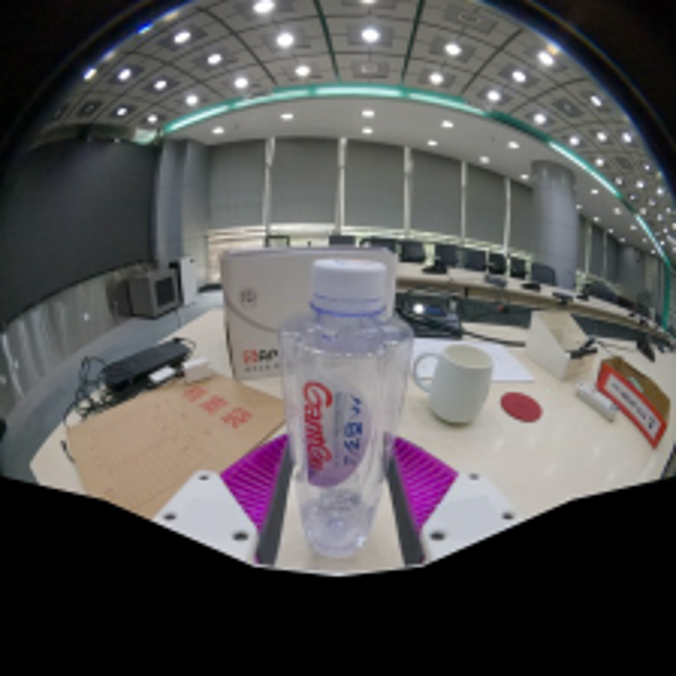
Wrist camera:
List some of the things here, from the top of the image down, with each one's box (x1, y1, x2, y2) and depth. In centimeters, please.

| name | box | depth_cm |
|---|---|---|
| black office chair | [398, 241, 426, 263] | 483.7 |
| black office chair | [435, 244, 459, 269] | 481.8 |
| white cardboard box | [220, 247, 398, 380] | 40.1 |
| black office chair | [465, 247, 486, 272] | 483.5 |
| black office chair | [489, 254, 507, 275] | 511.2 |
| black office chair | [510, 257, 528, 281] | 513.5 |
| black office chair | [531, 263, 555, 287] | 288.8 |
| white cardboard box | [525, 311, 595, 380] | 48.5 |
| white paper sheet | [413, 338, 534, 383] | 50.3 |
| black electronic device | [103, 338, 190, 392] | 38.7 |
| white mug | [413, 344, 492, 422] | 31.8 |
| red round coaster | [501, 392, 543, 422] | 37.8 |

